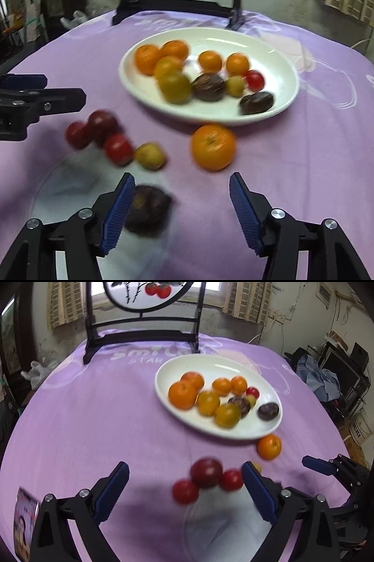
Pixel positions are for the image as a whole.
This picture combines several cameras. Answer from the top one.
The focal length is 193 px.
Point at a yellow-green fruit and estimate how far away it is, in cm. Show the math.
Position in the image: (151, 155)
Edge pixels: (140, 146), (162, 167)
Span in the image = √((162 - 140)² + (167 - 146)²) = 30 px
Physical span ≈ 2.8 cm
Distance from the camera = focal length × physical span / span in the image = 193 × 2.8 / 30 = 18.0 cm
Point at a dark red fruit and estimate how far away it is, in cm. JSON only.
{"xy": [102, 122], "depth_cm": 18.3}
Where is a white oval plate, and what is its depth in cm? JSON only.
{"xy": [275, 64], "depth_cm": 27.7}
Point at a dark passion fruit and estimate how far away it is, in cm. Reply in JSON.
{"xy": [147, 209], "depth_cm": 13.6}
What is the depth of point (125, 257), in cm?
12.6
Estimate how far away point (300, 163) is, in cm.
17.8
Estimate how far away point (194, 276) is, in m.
0.116
